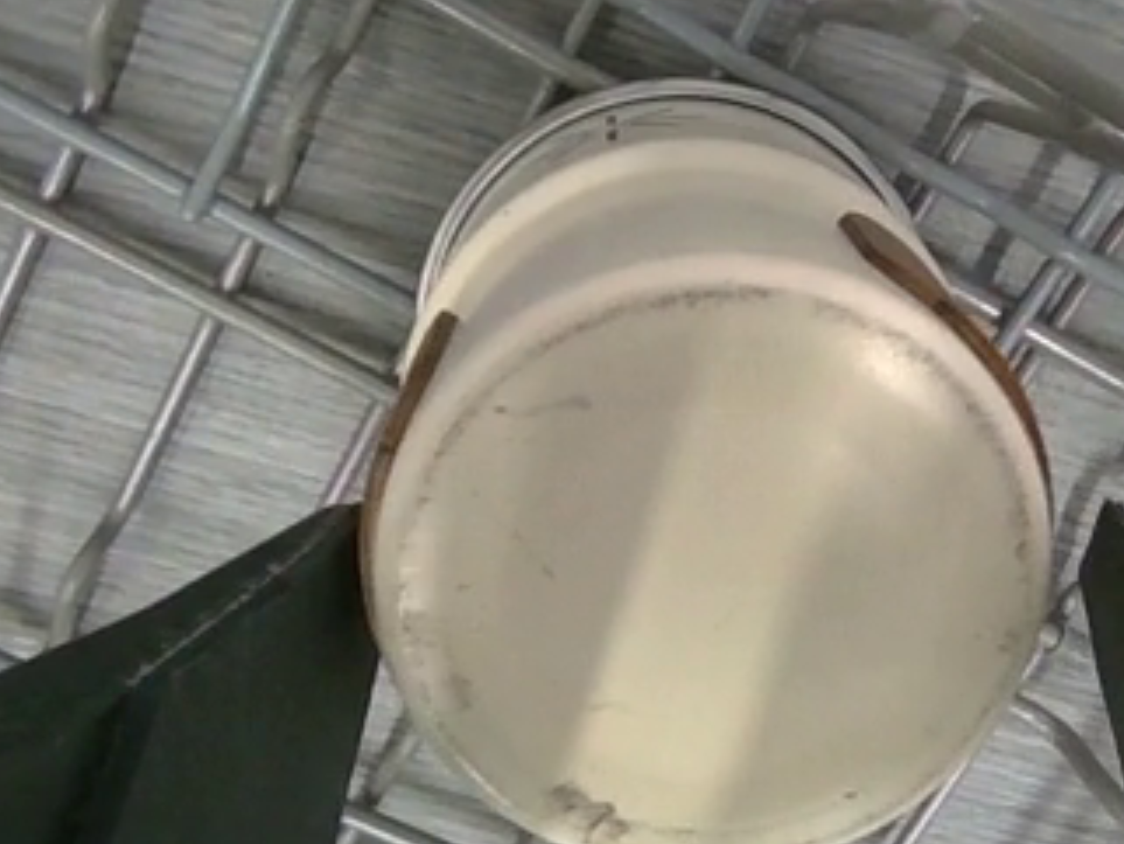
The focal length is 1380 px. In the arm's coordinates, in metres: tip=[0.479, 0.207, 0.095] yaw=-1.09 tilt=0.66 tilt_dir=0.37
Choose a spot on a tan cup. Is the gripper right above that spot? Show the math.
Tan cup: at (702, 464)
Spot straight below the gripper: (731, 538)
Offset right in the picture ≈ -0.004 m
Offset up in the picture ≈ 0.014 m
Picture right, in the arm's axes = (cos(yaw), sin(yaw)) = (cos(-1.09), sin(-1.09)) = (0.462, -0.887)
Picture up, in the arm's axes = (-sin(yaw), cos(yaw)) = (0.887, 0.462)
Move = offset right · picture right + offset up · picture up = -0.004 · (0.462, -0.887) + 0.014 · (0.887, 0.462) = (0.011, 0.010) m
Goal = tip + move = (0.479, 0.207) + (0.011, 0.010) = (0.490, 0.217) m
Length of the move = √(0.011² + 0.010²) = 0.015 m
Lined up (within 0.02 m)? 0.015 < 0.02, so yes
